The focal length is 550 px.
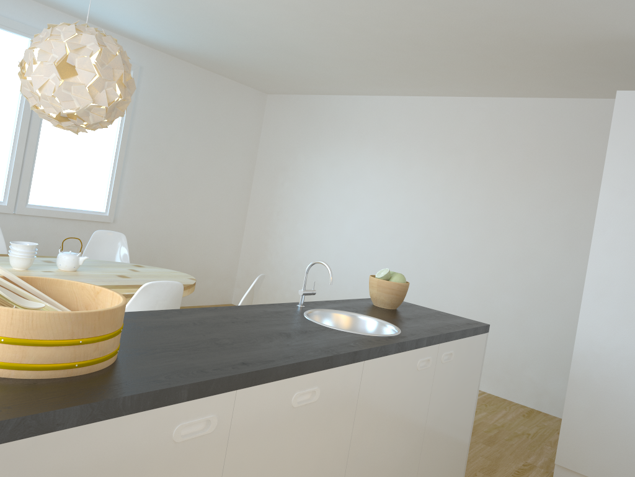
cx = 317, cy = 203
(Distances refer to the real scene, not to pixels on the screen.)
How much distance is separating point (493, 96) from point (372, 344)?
12.8 feet

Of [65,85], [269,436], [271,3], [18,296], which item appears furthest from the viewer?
[271,3]

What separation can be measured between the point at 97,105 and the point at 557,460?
343 centimetres

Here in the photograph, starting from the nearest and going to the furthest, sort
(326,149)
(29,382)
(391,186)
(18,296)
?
(29,382) → (18,296) → (391,186) → (326,149)

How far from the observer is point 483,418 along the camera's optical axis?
4.23m

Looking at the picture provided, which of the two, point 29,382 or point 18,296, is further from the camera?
point 18,296

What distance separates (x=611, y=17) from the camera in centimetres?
305

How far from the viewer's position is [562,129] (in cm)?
481

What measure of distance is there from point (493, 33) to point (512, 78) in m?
1.04

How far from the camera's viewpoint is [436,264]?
538cm

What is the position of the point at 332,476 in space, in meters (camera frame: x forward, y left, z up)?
(1.77, -0.05, -0.88)

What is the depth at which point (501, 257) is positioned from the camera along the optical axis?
5.01m

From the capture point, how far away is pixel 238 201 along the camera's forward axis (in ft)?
22.4

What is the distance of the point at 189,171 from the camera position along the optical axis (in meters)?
6.17

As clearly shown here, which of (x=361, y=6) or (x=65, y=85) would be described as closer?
(x=65, y=85)

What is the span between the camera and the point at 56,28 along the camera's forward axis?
10.1 feet

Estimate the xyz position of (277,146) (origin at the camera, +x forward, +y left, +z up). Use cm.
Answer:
(680, 50, 71)

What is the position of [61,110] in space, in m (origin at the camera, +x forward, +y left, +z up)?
(3.05, 1.43, 0.52)

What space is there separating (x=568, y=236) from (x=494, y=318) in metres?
0.98

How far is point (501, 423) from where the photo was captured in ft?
13.7

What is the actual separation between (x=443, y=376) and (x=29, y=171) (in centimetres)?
398

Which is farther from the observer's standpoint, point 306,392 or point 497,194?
point 497,194

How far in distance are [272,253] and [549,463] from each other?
3853 mm
